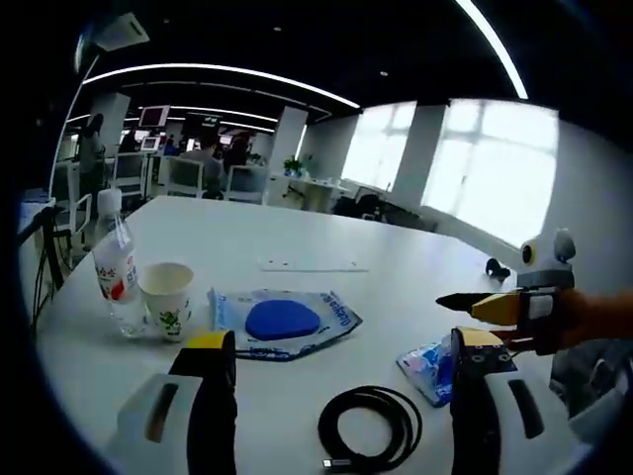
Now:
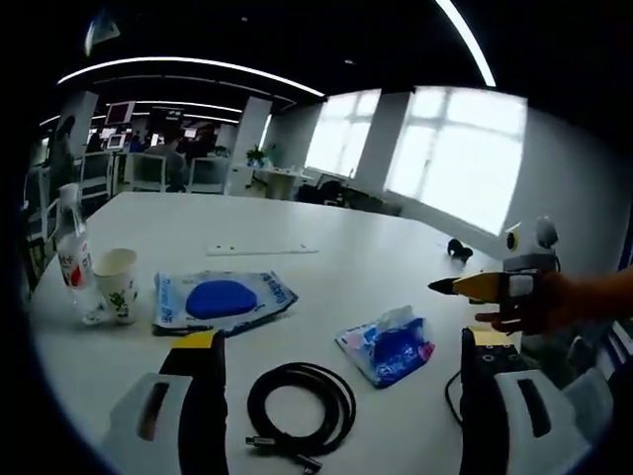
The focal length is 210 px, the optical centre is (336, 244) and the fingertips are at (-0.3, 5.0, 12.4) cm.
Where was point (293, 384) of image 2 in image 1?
[361, 406]
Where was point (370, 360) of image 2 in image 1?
[432, 382]
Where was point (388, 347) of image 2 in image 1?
[446, 369]
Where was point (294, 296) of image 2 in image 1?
[358, 319]
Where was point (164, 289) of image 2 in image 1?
[221, 307]
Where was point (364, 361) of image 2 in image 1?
[425, 383]
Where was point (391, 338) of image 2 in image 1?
[449, 361]
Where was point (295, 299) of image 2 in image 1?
[359, 322]
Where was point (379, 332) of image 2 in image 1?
[441, 355]
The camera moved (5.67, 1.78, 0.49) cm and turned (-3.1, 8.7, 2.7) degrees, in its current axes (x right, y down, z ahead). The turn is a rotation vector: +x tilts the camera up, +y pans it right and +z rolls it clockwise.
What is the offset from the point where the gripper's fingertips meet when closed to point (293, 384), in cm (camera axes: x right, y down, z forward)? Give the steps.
Match in image 1: (361, 406)
Lens distortion: too large to triangulate
Depth ≈ 19.3 cm
Right of the camera ≈ -4.8 cm
Down from the camera ≈ 15.6 cm
Offset = (right, down, depth) - fingertips = (-4.8, 15.6, 19.3) - (-0.3, 5.0, 12.4) = (-4.5, 10.6, 6.9) cm
Would the fingertips close on that exact spot? no
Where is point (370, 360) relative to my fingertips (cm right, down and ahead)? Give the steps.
Match in image 1: (432, 382)
Lens distortion: too large to triangulate
Depth ≈ 22.9 cm
Right of the camera ≈ 4.2 cm
Down from the camera ≈ 14.4 cm
Offset = (right, down, depth) - fingertips = (4.2, 14.4, 22.9) - (-0.3, 5.0, 12.4) = (4.5, 9.4, 10.5) cm
Would the fingertips close on that exact spot? no
